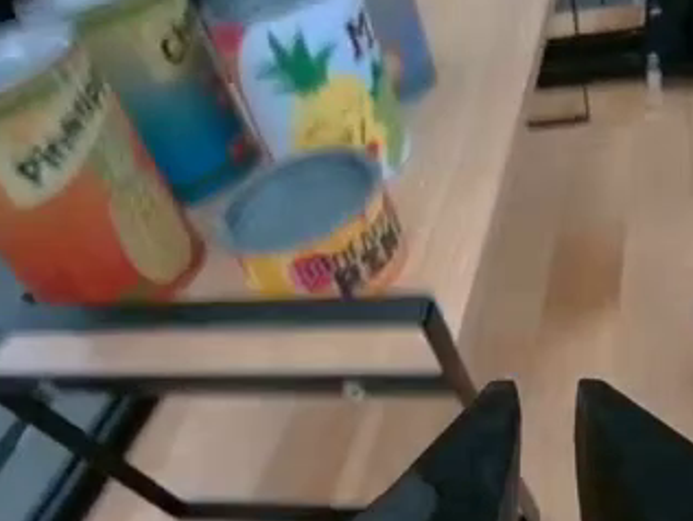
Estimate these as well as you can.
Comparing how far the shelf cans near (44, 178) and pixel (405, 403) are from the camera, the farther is pixel (405, 403).
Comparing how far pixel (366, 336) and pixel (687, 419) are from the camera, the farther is pixel (687, 419).
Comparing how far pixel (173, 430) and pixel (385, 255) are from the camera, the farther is pixel (173, 430).
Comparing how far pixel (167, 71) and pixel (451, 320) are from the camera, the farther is pixel (167, 71).
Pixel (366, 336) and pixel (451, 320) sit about three centimetres from each other.
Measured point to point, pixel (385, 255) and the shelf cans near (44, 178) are twelve centimetres apart.
